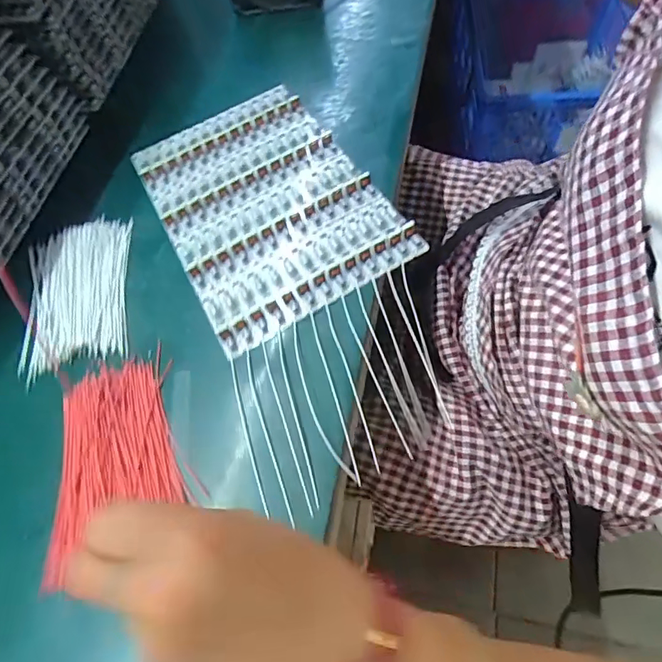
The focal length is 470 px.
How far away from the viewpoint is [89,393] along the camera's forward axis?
36.9 cm

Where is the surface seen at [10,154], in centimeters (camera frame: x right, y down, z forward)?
(-31.0, -17.1, 44.9)

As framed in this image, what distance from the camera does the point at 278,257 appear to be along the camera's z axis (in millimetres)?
415

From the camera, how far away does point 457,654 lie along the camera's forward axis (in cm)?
19.9

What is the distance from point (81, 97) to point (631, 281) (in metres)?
0.588

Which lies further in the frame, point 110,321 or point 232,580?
point 110,321

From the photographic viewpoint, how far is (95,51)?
549 millimetres

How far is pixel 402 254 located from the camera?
40.0 cm

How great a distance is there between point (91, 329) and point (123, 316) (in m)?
0.028

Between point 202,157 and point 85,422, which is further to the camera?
point 202,157

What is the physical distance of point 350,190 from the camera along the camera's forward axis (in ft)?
1.442

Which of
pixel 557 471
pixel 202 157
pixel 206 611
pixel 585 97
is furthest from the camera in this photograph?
pixel 585 97

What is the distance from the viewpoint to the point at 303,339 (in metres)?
0.381

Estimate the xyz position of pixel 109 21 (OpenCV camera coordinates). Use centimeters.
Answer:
(-27.2, -38.0, 56.9)

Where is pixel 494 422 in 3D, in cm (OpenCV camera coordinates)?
(15.2, 8.5, 43.7)

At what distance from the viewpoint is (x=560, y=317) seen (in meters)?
0.306

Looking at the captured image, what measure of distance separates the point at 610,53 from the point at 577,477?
134.3 cm

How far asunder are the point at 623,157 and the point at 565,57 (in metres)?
1.628

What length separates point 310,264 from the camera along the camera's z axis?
40.8cm

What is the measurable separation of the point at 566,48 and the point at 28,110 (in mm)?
1622

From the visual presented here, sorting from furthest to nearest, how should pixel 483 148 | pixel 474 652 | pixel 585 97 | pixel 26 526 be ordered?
pixel 483 148 → pixel 585 97 → pixel 26 526 → pixel 474 652

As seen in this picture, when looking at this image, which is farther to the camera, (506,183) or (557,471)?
(506,183)

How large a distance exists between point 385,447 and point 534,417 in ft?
0.420
